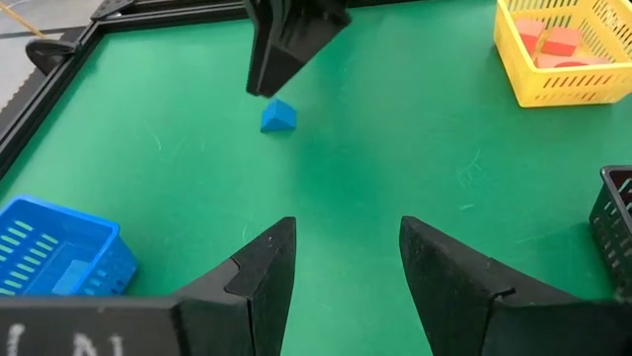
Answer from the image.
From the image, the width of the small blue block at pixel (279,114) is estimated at 3.5 cm.
